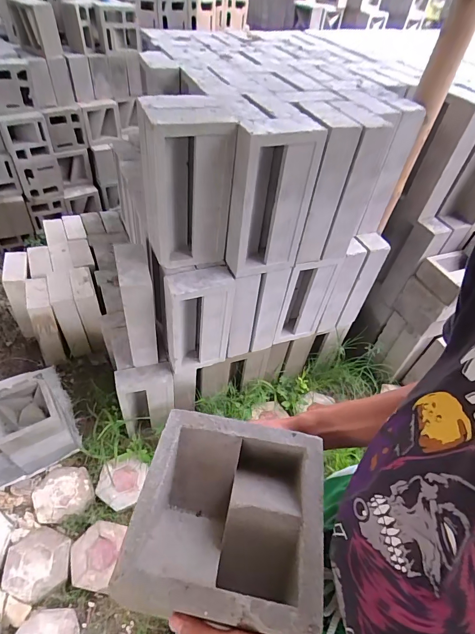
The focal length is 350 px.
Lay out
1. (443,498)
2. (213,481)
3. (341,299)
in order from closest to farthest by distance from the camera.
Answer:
1. (443,498)
2. (213,481)
3. (341,299)

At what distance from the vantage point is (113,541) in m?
1.171

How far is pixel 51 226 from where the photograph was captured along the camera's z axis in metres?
1.637

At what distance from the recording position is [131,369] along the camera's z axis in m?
1.254

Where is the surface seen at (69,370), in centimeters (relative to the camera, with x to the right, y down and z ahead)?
(-80.1, 25.6, 162.7)

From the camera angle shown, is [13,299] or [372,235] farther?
[13,299]

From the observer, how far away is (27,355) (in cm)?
165.9

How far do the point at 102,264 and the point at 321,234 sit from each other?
1.042m

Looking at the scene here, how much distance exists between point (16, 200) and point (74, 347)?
2.646 feet

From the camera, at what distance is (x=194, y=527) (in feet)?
1.302

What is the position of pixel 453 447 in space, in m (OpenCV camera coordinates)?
(0.161, 0.098, 0.259)

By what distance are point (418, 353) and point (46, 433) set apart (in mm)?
1605

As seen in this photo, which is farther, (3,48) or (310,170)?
(3,48)

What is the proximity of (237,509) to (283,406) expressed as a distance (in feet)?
4.141

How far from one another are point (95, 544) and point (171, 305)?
0.872m

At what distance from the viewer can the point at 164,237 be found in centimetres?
108.0

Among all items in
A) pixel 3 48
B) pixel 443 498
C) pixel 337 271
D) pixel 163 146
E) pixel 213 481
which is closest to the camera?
pixel 443 498

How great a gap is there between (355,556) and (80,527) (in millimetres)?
1234

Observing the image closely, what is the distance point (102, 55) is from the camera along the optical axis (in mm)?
1698

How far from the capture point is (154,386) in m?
1.247

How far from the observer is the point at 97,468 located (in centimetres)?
132.8

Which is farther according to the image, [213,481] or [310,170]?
[310,170]

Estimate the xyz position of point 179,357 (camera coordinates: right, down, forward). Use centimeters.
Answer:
(-20.5, 14.3, 120.9)
